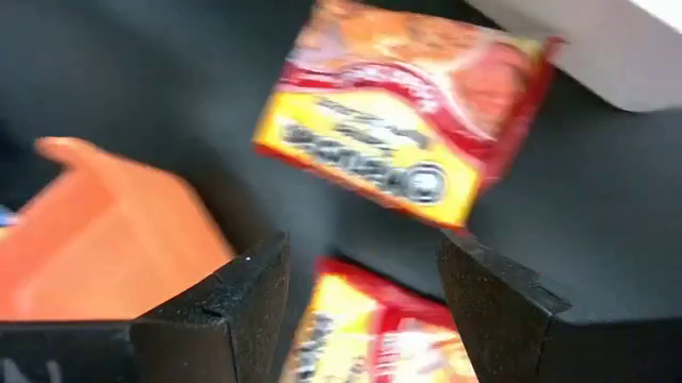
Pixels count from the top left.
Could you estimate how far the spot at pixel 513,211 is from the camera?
20.2 cm
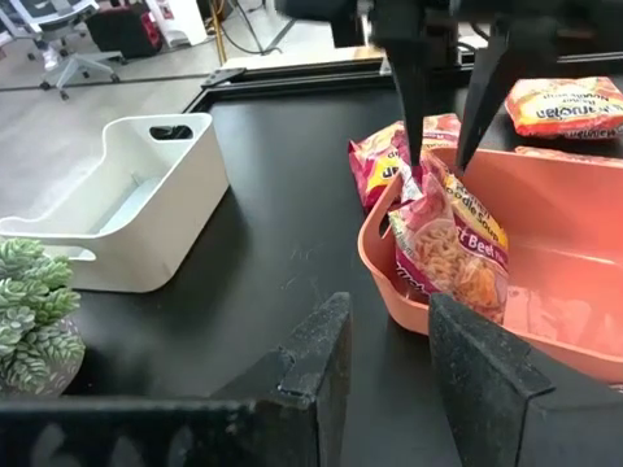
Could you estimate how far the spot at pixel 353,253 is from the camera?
38.1 cm
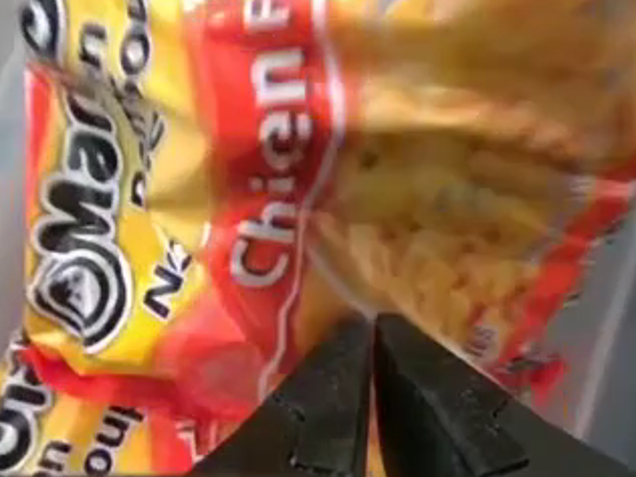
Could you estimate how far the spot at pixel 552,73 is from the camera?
9.6 cm
